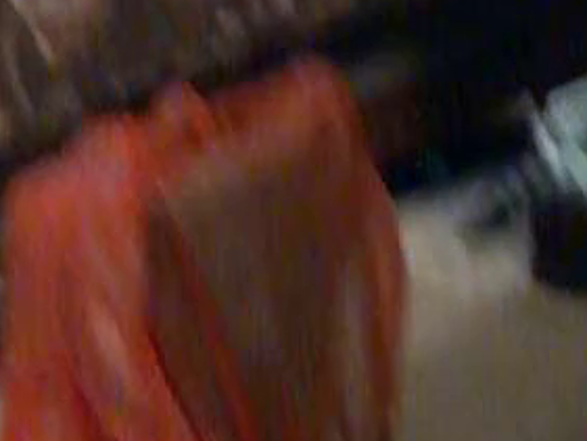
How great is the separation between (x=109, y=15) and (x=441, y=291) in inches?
19.26

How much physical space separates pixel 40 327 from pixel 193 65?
0.577 m

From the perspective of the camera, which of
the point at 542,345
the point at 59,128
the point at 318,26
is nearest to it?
the point at 542,345

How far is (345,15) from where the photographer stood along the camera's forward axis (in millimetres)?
1012

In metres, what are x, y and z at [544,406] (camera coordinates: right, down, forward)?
(0.224, 0.128, 0.644)

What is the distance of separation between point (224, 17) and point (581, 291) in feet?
1.609

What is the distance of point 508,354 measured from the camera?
0.733 m

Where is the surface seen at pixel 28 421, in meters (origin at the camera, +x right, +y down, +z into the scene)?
(-0.143, 0.080, 0.345)

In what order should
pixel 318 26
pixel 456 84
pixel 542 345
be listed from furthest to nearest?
pixel 456 84 → pixel 318 26 → pixel 542 345

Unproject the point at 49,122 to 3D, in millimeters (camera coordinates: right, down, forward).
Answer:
(-301, -92, 818)

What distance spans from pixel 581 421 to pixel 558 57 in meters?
0.329

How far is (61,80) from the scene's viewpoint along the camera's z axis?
0.811 meters

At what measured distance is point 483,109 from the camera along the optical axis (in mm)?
1253

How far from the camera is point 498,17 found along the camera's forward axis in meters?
1.241

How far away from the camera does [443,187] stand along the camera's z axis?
1221 mm

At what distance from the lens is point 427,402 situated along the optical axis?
686 millimetres

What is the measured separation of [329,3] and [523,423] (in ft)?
1.719

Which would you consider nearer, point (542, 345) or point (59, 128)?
point (542, 345)

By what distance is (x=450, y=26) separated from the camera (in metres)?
1.196

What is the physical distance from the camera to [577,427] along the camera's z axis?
0.607 metres

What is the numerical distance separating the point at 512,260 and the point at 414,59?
0.354 m
